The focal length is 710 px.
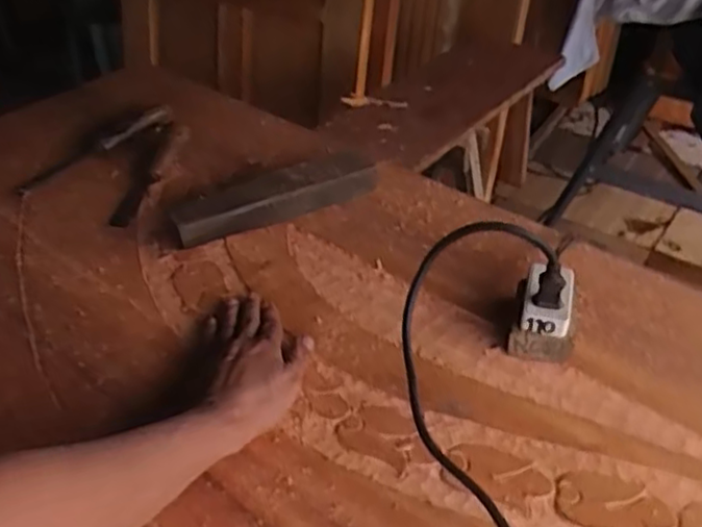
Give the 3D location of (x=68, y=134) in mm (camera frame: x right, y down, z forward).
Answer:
(-391, -178, 977)

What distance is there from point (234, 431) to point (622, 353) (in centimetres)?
37.8

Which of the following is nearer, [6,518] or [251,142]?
[6,518]

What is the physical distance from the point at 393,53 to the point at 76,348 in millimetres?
1405

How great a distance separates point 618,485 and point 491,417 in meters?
0.12

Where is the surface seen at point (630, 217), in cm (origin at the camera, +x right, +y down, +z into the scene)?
(93.0, -15.4, 234.9)

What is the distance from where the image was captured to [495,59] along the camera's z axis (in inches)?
46.64

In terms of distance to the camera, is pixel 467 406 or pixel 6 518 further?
pixel 467 406

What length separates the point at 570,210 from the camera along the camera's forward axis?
2.41 metres

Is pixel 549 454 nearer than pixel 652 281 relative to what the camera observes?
Yes

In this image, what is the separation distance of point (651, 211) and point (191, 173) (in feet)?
6.17

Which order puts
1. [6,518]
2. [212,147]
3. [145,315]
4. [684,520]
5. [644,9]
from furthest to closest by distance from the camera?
1. [644,9]
2. [212,147]
3. [145,315]
4. [684,520]
5. [6,518]

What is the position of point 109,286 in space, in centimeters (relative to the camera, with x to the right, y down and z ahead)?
(-25.7, 2.5, 75.3)

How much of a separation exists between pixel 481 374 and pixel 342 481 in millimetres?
175

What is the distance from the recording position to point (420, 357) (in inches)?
26.81

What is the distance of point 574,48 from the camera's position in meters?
1.79

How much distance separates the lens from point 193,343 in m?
0.69

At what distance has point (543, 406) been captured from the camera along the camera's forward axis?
2.086 feet

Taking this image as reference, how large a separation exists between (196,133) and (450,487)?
1.979 feet

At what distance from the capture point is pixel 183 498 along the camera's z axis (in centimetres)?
56.0

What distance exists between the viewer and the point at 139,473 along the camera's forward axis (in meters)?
0.46

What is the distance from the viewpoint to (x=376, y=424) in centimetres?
62.1

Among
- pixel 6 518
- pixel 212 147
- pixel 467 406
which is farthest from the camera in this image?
pixel 212 147
